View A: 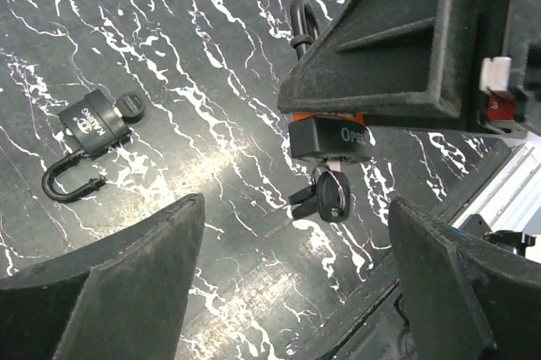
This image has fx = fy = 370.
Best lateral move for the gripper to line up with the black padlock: left.
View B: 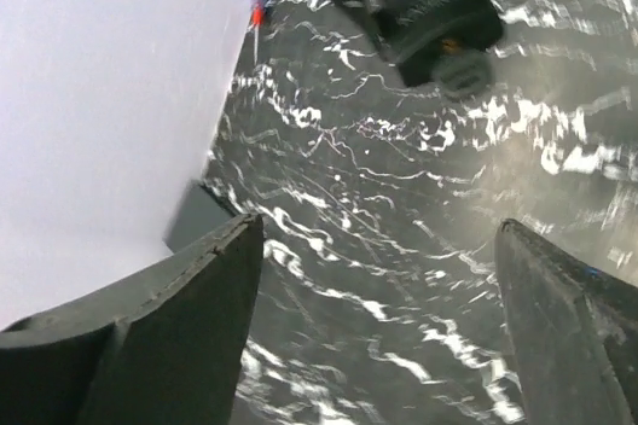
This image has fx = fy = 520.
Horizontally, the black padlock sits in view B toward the right.
